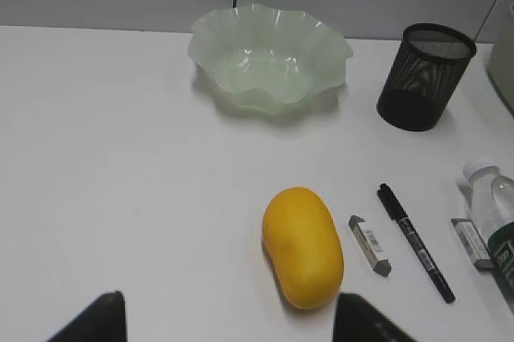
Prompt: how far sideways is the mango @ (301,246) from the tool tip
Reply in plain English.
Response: Relative to the jaws, the side-to-side position of the mango @ (301,246) is 6.5 centimetres to the right.

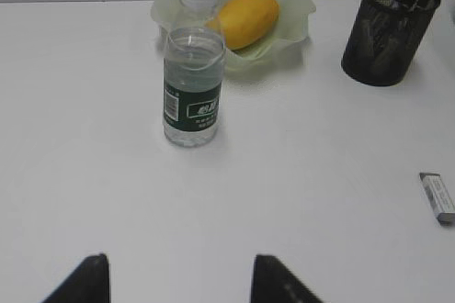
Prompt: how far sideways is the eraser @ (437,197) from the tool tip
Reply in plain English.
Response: Relative to the jaws, the side-to-side position of the eraser @ (437,197) is 24.9 centimetres to the right.

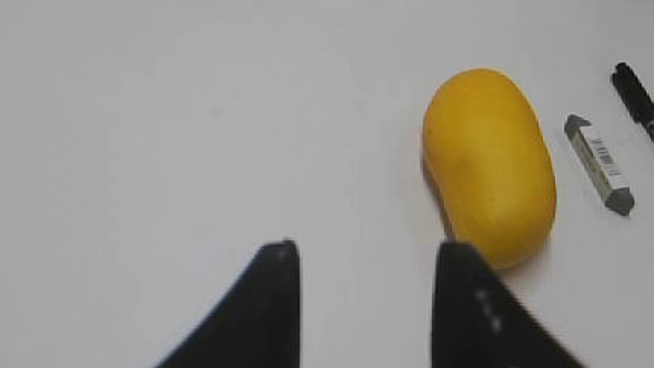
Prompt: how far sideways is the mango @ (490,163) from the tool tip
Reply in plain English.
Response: Relative to the jaws, the side-to-side position of the mango @ (490,163) is 6.6 centimetres to the right.

